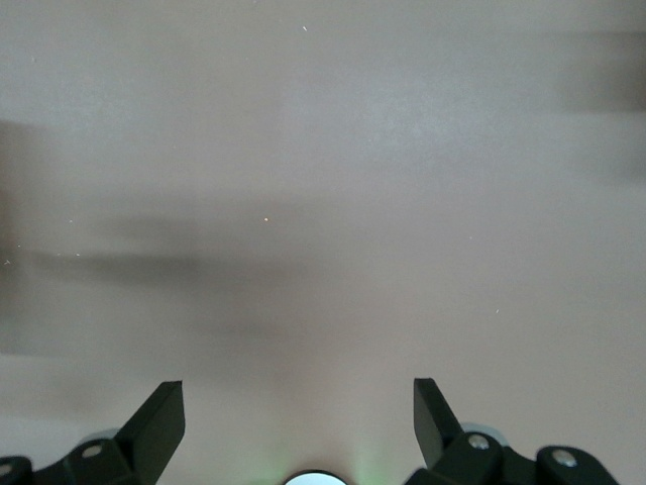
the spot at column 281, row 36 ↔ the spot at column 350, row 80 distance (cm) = 11.3
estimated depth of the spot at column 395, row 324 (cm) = 62.7
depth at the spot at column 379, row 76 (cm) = 54.2
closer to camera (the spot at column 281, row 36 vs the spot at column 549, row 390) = spot at column 281, row 36
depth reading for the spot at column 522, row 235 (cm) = 58.3
